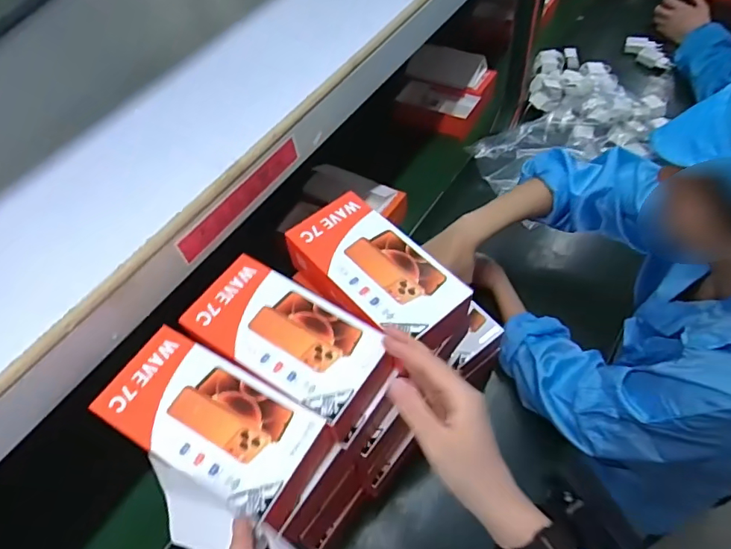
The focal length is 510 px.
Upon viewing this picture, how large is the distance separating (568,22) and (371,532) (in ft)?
4.568

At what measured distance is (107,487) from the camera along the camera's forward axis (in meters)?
0.695

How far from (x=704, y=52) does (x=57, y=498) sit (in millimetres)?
1593

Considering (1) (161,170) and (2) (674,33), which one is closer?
(1) (161,170)

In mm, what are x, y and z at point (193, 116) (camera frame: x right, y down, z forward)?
(-196, -180, 585)

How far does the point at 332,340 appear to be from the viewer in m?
0.462

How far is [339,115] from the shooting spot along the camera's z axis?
621 mm

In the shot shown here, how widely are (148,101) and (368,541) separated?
816 mm

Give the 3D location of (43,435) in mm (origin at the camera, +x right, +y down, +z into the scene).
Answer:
(-411, 206, 655)

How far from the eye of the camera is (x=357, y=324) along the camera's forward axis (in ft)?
1.545

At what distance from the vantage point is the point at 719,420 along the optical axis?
1.763ft

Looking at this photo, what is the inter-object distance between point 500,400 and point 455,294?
399 mm

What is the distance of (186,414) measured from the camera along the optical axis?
42.7 cm

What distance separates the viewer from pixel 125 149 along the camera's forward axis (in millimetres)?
559

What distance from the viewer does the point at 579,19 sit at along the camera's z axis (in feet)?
4.673

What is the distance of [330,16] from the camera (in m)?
0.698

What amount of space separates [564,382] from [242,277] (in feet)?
1.494

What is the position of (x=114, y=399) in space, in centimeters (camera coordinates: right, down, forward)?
(-21.2, 10.6, 43.3)

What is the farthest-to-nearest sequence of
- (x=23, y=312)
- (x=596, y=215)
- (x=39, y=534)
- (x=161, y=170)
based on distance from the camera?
(x=596, y=215)
(x=39, y=534)
(x=161, y=170)
(x=23, y=312)

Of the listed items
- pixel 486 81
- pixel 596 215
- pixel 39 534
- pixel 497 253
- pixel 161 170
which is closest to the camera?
pixel 161 170

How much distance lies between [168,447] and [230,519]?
0.076 m

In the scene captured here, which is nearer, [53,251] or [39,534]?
[53,251]

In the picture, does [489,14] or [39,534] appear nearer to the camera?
[39,534]
